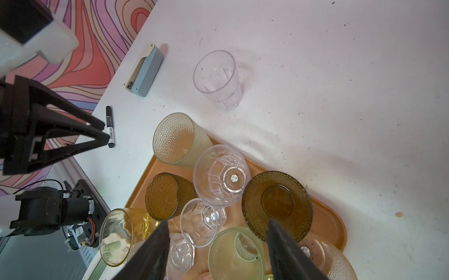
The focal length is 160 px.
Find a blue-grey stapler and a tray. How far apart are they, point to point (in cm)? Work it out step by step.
Blue-grey stapler: pixel (138, 85), depth: about 45.0 cm
Tray: pixel (328, 225), depth: about 23.1 cm
Gap across the image: about 47.1 cm
Depth gap = 45.0 - 23.1 = 21.9 cm
Straight-line distance = sqrt(gap across the image^2 + depth gap^2) = sqrt(47.1^2 + 21.9^2) = 51.9 cm
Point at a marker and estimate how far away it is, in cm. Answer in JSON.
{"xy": [110, 128], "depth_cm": 48.5}
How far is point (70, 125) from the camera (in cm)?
16.4
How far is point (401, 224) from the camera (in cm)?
20.6
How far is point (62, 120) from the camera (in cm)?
15.8
